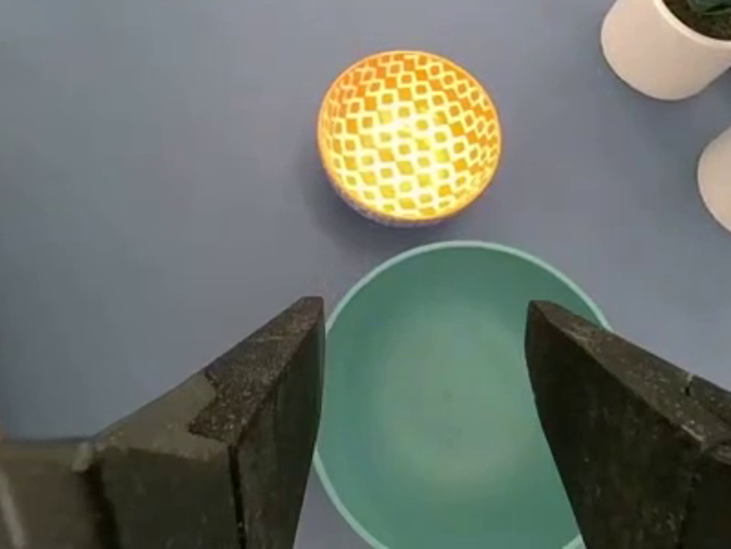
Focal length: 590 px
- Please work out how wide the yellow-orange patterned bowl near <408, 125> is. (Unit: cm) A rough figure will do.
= 12
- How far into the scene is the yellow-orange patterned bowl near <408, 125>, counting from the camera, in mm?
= 390
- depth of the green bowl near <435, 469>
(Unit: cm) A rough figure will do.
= 32
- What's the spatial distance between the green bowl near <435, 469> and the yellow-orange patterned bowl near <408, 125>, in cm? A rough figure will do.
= 21
